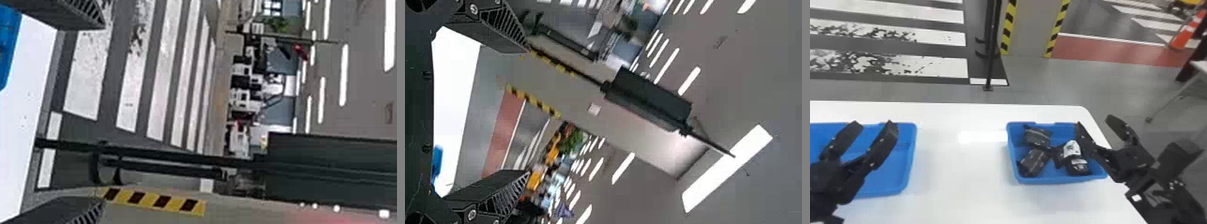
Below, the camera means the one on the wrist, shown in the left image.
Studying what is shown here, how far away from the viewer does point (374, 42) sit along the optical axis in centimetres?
500.3

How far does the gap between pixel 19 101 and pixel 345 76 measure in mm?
6908

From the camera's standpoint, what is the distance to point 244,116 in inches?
380.57

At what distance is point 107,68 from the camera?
2437mm

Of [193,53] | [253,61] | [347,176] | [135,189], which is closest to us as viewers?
[347,176]

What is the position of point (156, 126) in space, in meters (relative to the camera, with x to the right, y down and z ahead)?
(-0.439, 0.149, 3.661)

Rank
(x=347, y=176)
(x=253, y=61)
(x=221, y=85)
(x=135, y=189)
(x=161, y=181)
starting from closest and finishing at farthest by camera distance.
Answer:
(x=347, y=176) < (x=135, y=189) < (x=161, y=181) < (x=221, y=85) < (x=253, y=61)

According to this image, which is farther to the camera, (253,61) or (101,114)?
(253,61)

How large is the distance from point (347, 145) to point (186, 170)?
1180mm

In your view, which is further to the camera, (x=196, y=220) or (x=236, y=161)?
(x=196, y=220)

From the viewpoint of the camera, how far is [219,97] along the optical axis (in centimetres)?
738.2

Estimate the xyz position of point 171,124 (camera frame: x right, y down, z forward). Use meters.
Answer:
(-0.318, 0.154, 4.250)

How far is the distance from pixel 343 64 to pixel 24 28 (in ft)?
23.000

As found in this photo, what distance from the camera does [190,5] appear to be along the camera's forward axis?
4.517 meters

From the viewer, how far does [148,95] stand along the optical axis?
3310 mm

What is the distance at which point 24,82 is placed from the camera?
1.823 feet

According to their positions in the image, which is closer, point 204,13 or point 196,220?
point 196,220

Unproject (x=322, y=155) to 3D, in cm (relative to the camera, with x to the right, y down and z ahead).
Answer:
(59.1, 20.6, 156.1)

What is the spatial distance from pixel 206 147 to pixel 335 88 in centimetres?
314.7

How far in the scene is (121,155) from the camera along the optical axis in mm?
1683

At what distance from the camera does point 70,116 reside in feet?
6.752

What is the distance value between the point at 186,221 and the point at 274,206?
62.6 centimetres

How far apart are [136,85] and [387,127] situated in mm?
3211
